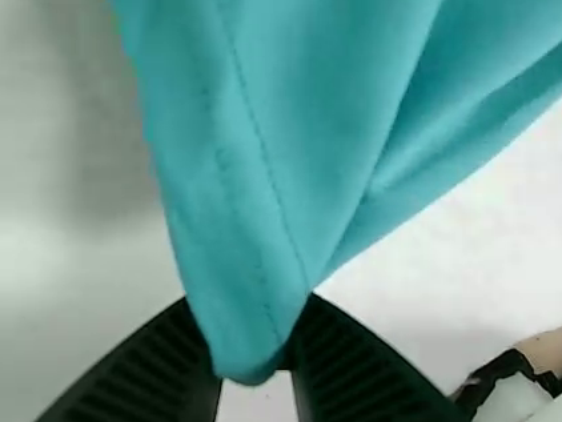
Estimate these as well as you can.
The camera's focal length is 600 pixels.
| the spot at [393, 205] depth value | 0.14 m |
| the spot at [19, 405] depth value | 0.18 m |
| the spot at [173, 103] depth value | 0.10 m |
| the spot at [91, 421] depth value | 0.09 m |
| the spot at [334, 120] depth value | 0.11 m |
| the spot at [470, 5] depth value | 0.12 m |
